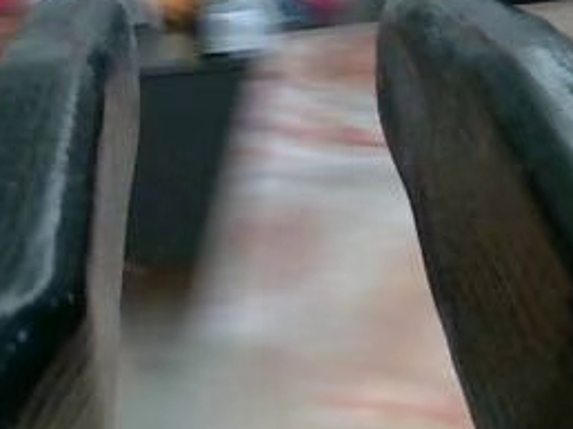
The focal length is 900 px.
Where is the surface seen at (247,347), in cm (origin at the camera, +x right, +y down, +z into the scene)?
(-1.5, 4.7, 32.6)

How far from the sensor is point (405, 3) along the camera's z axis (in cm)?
9.4

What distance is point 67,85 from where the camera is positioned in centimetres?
6.7

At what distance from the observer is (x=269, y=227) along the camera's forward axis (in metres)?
0.41

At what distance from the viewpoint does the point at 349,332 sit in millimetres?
327

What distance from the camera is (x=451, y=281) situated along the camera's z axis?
0.280 feet

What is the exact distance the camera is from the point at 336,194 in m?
0.44

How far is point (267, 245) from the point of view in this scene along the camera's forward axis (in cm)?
39.9

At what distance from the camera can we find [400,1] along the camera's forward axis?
95mm

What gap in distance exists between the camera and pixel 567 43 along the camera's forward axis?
78 millimetres
